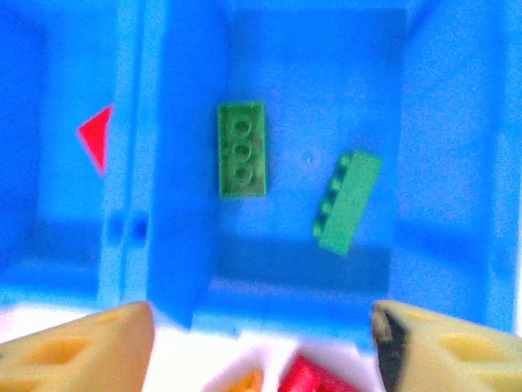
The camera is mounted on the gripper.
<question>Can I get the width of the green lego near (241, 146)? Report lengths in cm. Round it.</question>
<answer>Around 3cm.</answer>
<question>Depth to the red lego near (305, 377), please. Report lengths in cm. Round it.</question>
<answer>Around 22cm.</answer>
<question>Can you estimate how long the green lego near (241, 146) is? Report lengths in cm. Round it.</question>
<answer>Around 6cm.</answer>
